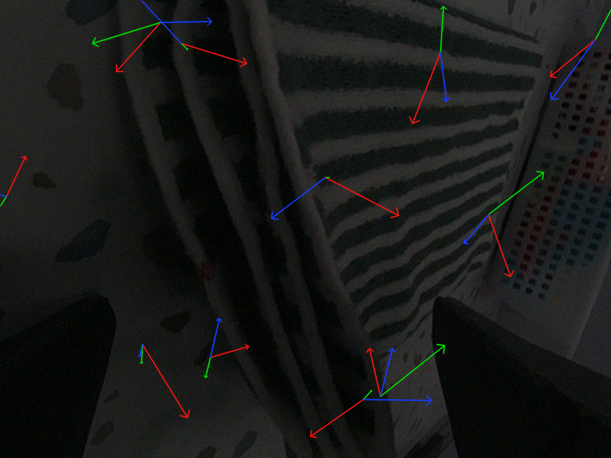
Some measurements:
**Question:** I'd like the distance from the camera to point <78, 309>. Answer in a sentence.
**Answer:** Point <78, 309> lies at roughly 5.1in from the camera.

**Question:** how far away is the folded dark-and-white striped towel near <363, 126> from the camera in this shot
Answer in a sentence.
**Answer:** Measured from the camera, the folded dark-and-white striped towel near <363, 126> is 7.9in away.

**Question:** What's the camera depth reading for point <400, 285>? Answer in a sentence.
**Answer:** Measured from the camera, point <400, 285> is 11.2in away.

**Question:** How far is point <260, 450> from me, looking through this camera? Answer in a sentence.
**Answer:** Along the camera's viewing axis, point <260, 450> is 10.5in out.

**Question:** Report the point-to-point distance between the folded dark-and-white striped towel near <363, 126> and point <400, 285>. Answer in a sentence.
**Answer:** Measured point to point, the folded dark-and-white striped towel near <363, 126> and point <400, 285> are 4.4in apart.

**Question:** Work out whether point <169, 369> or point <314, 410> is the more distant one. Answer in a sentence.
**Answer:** Of the two, point <169, 369> and point <314, 410>, the farther is point <169, 369>.

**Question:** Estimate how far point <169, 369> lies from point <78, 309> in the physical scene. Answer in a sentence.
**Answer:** Point <78, 309> and point <169, 369> are 2.5in apart.

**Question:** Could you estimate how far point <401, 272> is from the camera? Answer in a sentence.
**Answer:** From the look of it, point <401, 272> is 11.1in from the camera.

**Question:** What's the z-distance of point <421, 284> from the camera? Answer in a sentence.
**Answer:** Seen from the camera, point <421, 284> lies at a depth of 12.7in.

